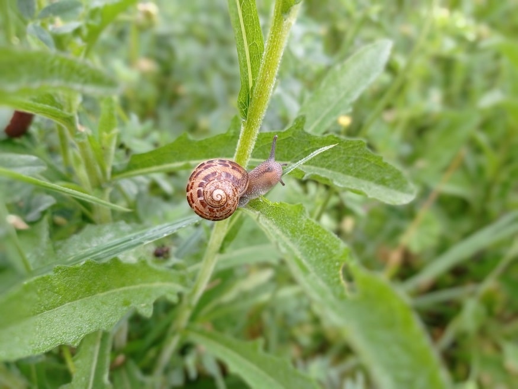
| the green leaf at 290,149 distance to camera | 0.293m |
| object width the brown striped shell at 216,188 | 0.024m |
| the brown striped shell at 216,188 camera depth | 0.273m |
